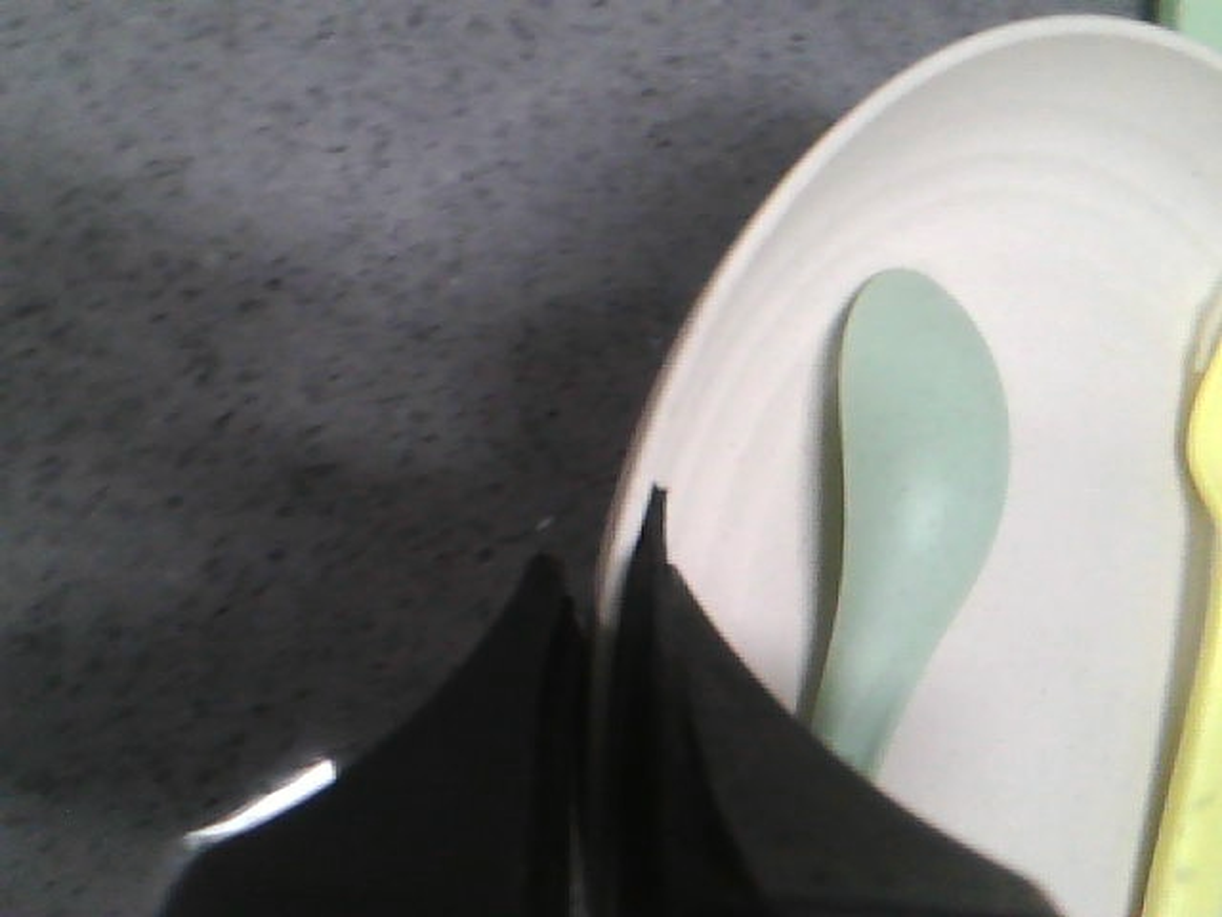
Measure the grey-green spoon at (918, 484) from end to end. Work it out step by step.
Actual size ≈ 8.6 cm
Opposite edges: (900, 714), (934, 283)
Size in pixels = √((934 - 900)² + (714 - 283)²) = 432 px
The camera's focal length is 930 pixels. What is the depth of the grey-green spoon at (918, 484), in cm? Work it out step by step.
Depth = focal length · actual size / size in pixels = 930 · 8.6 / 432 = 18.5 cm
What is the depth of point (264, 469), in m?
0.177
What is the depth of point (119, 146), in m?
0.173
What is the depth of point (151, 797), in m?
0.162
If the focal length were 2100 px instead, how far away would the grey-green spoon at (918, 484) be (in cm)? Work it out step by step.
Depth = focal length · actual size / size in pixels = 2100 · 8.6 / 432 = 41.8 cm
